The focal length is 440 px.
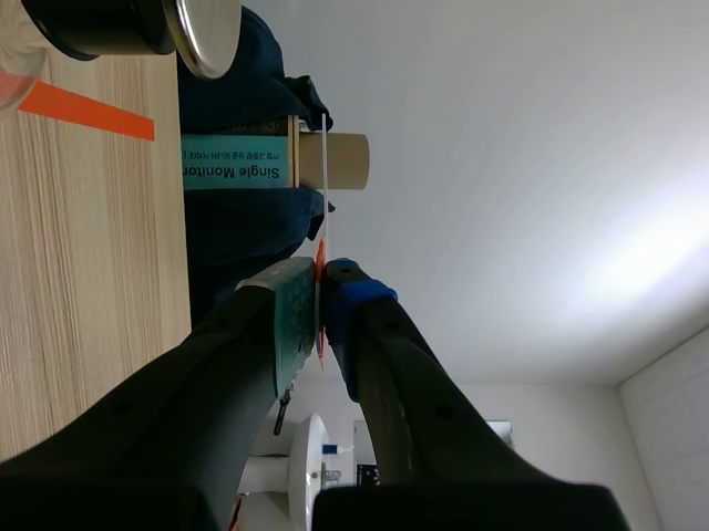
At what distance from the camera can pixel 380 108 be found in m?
1.04

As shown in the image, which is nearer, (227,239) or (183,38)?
(183,38)

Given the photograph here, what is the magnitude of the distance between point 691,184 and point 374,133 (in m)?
0.91

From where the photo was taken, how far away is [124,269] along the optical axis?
1.160 feet

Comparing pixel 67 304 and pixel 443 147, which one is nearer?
pixel 67 304

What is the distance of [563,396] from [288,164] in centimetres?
250.7

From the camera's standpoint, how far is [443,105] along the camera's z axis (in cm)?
103.1

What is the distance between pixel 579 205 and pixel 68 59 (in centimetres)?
132.1

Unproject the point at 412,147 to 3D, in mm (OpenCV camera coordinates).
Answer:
(135, -304, 1138)

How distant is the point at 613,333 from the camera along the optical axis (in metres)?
1.96

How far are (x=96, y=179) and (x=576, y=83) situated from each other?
101.1 centimetres

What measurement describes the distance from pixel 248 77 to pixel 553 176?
3.165 ft

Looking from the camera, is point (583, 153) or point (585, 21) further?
point (583, 153)

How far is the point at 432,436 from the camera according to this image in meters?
0.06

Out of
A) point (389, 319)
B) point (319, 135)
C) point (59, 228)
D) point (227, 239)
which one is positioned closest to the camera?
point (389, 319)

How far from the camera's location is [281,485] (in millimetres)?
2159

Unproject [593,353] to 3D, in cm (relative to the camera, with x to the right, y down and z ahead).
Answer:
(115.8, 45.1, 214.5)

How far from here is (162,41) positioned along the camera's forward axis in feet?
0.36

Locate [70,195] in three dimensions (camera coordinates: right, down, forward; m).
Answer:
(-0.193, -0.045, 0.285)

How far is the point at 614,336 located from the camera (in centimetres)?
198.5

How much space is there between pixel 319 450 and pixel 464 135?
1849 millimetres

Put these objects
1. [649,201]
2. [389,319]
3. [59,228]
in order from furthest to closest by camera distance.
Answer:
1. [649,201]
2. [59,228]
3. [389,319]

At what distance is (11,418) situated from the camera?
238mm
